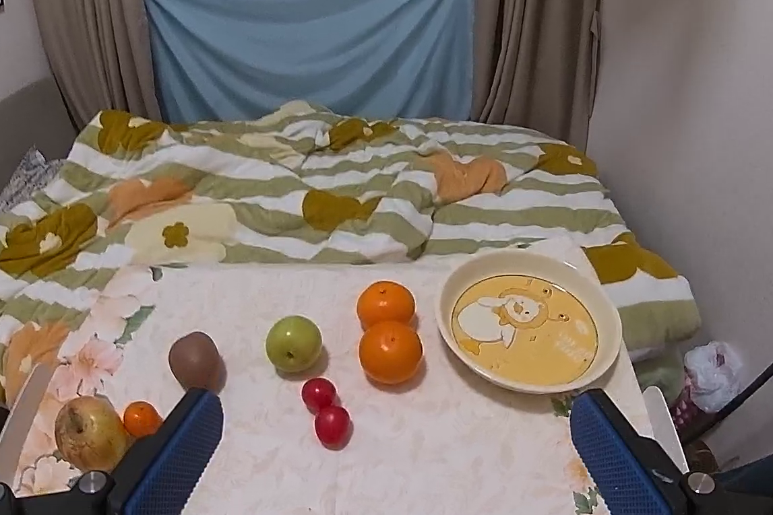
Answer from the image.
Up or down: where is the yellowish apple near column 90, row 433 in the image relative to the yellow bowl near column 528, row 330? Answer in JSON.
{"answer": "down"}

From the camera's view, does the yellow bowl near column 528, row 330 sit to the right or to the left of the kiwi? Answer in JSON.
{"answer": "right"}

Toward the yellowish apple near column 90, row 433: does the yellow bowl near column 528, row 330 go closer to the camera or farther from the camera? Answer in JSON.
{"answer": "closer"}

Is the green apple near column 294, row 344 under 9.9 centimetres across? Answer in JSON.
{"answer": true}

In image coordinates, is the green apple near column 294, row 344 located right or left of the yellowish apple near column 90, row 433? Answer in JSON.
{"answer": "right"}

